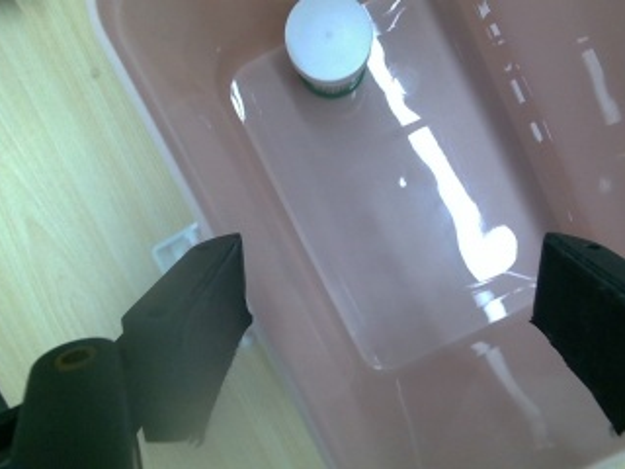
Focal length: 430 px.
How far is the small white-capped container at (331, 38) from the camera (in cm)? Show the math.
True size ≈ 3.8 cm
Edges: (286, 47), (370, 47)
Apparent size = 370 - 286 = 84 px
Depth = focal length · true size / apparent size = 430 · 3.8 / 84 = 19.5 cm
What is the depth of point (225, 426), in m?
0.272
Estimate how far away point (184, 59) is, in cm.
18.9
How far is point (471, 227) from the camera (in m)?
0.257
